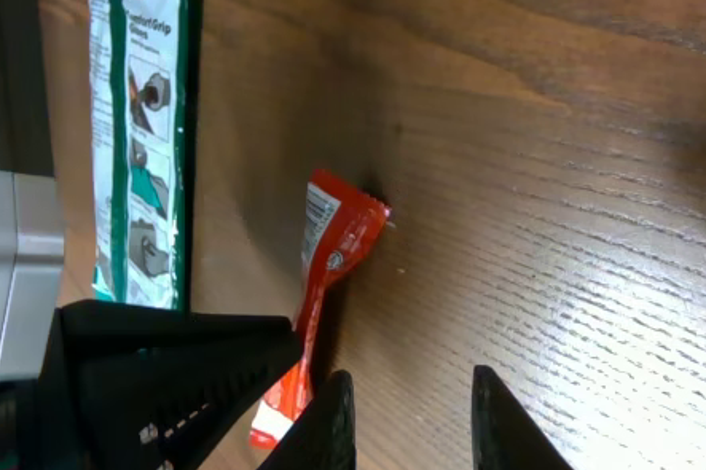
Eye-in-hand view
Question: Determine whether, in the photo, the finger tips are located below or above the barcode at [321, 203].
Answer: below

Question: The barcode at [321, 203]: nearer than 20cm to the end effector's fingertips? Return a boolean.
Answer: true

